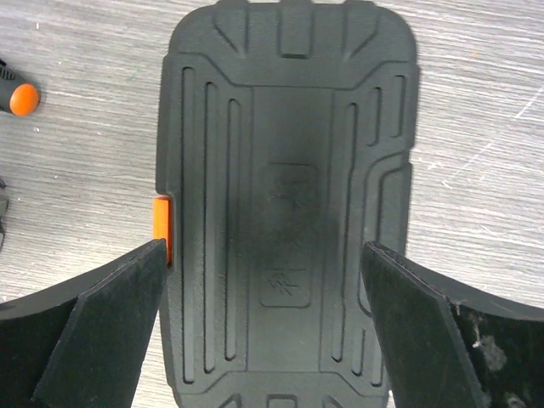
Project the fingertip-to-black case at x=287, y=110 vector onto the approach axis: how long is it in millimeters?

68

How far in the gripper's pointing direction does the large screwdriver at x=19, y=95 lie beyond the fingertips in millimeters?

112

How far must I translate sideways so my jaws align with the black case at x=287, y=110 in millimeters? Use signs: + is right.

+13

Gripper needs to go left or right to reach the large screwdriver at x=19, y=95?

left

